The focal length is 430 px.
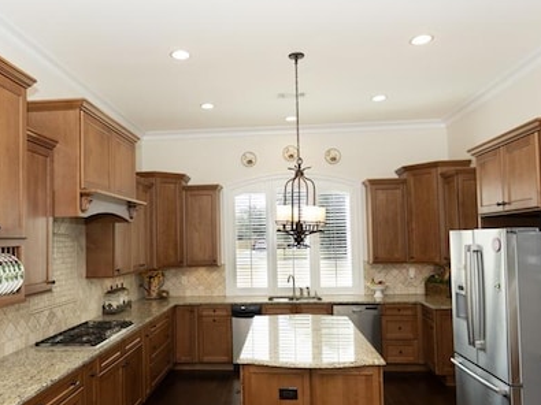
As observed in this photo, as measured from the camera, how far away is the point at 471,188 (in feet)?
17.2

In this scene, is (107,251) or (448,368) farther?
(448,368)

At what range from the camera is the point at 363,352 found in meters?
2.89

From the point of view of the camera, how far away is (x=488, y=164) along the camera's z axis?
3889 millimetres

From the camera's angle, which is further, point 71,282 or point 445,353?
point 445,353

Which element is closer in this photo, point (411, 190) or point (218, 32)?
point (218, 32)

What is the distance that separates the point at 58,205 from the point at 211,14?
1.82 m

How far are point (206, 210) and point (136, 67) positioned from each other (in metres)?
2.50

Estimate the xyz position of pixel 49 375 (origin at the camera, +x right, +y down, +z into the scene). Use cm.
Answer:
(-134, 105, 244)

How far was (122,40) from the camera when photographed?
3379 millimetres

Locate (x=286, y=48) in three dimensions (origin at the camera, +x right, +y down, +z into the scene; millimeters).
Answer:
(123, -1279, 3682)

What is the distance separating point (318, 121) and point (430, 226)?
2.01 meters

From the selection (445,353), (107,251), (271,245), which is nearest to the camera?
(107,251)

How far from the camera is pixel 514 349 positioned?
122 inches

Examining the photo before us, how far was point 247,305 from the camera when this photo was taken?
5535mm

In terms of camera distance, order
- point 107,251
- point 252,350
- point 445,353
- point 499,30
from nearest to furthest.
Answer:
1. point 252,350
2. point 499,30
3. point 107,251
4. point 445,353

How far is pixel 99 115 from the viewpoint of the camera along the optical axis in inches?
140

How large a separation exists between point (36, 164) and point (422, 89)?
399cm

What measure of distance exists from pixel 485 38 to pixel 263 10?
1.91 meters

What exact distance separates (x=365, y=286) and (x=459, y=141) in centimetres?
229

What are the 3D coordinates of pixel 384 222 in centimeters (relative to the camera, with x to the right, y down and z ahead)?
(150, 28, 588)

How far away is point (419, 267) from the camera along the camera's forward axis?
610 cm

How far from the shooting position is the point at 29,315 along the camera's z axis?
3.17m
